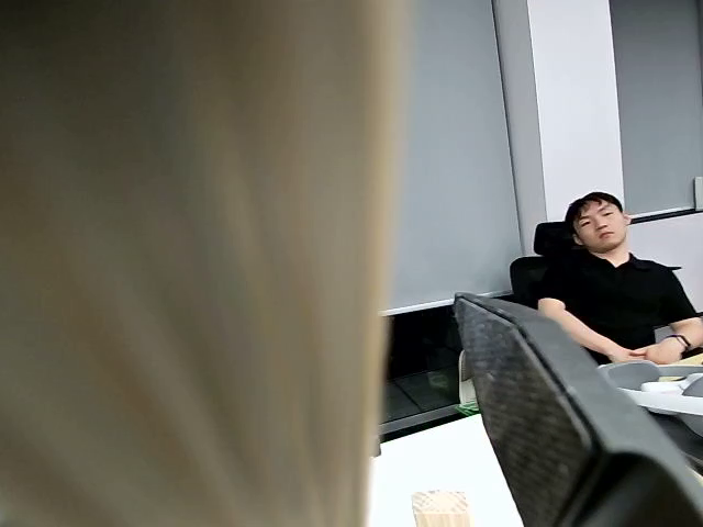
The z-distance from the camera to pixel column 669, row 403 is 56 cm.
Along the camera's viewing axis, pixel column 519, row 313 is 7 cm out.
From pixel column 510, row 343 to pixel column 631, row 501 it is 3 cm.
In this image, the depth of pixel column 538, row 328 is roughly 7 cm.
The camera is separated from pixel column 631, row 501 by 5 cm.
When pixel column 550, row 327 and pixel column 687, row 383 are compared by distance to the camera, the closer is pixel column 550, row 327.
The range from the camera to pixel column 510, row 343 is 7 cm.
